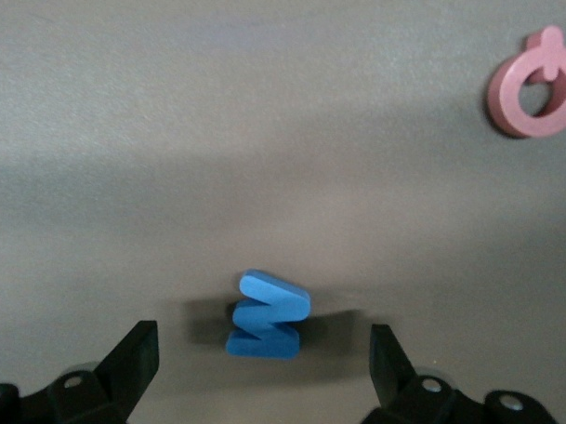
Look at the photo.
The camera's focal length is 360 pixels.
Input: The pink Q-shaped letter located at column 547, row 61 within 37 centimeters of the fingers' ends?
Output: Yes
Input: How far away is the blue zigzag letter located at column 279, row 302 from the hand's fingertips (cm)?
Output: It measures 2.7 centimeters.
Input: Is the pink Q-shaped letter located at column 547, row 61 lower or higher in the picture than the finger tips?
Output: The pink Q-shaped letter located at column 547, row 61 is higher in the picture.
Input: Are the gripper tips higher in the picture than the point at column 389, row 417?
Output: Yes.
